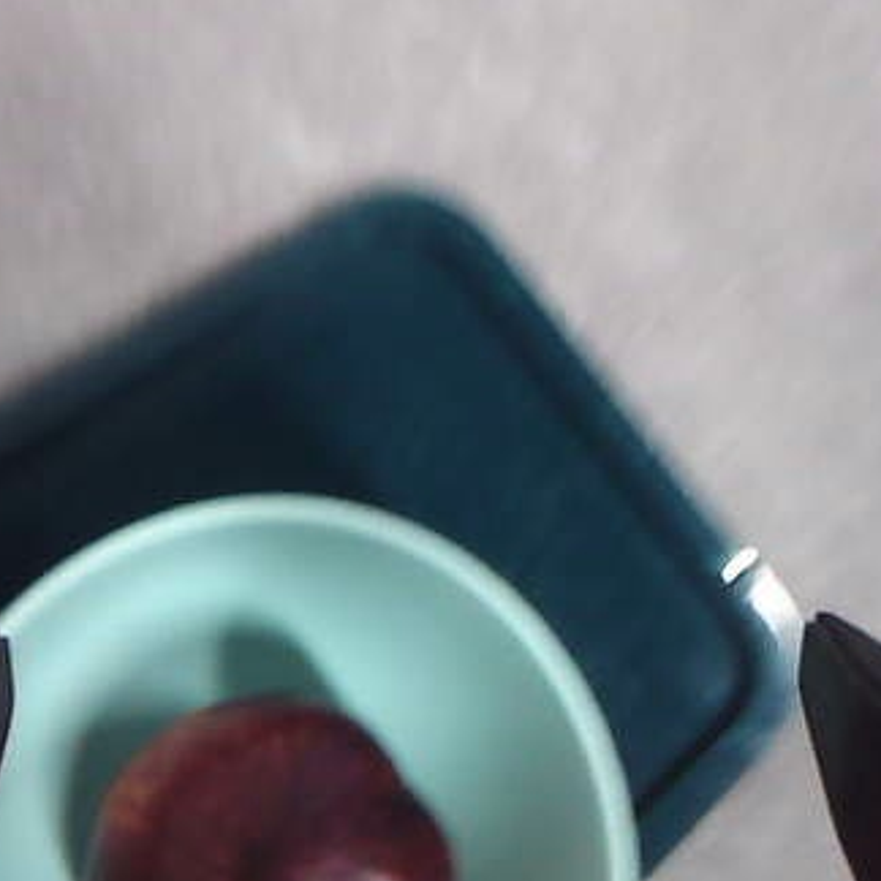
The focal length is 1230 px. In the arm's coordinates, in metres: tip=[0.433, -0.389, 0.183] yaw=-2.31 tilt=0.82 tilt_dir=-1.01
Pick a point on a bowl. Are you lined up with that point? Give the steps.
Bowl: at (556, 716)
Going straight down, the gripper lands at: (264, 764)
Offset right in the image ≈ 0.056 m
Offset up in the image ≈ 0.012 m
Image right, in the arm's axes = (cos(yaw), sin(yaw)) = (cos(-2.31), sin(-2.31)) = (-0.674, -0.739)
Image up, in the arm's axes = (-sin(yaw), cos(yaw)) = (0.739, -0.674)
Move = offset right × image right + offset up × image up = 0.056 × (-0.674, -0.739) + 0.012 × (0.739, -0.674) = (-0.029, -0.049) m
New position = tip + move = (0.433, -0.389) + (-0.029, -0.049) = (0.404, -0.438) m
Length of the move = √((-0.029)² + (-0.049)²) = 0.057 m
Lined up (within 0.02 m)? 0.057 ≥ 0.02, so no
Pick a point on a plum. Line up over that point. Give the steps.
Plum: at (270, 857)
Going straight down, the gripper lands at: (264, 764)
Offset right in the image ≈ 0.001 m
Offset up in the image ≈ -0.014 m
Image right, in the arm's axes = (cos(yaw), sin(yaw)) = (cos(-2.31), sin(-2.31)) = (-0.674, -0.739)
Image up, in the arm's axes = (-sin(yaw), cos(yaw)) = (0.739, -0.674)
Move = offset right × image right + offset up × image up = 0.001 × (-0.674, -0.739) + (-0.014) × (0.739, -0.674) = (-0.011, 0.009) m
New position = tip + move = (0.433, -0.389) + (-0.011, 0.009) = (0.422, -0.380) m
Length of the move = √((-0.011)² + 0.009²) = 0.014 m
Lined up already (within 0.02 m)? 0.014 < 0.02, so yes
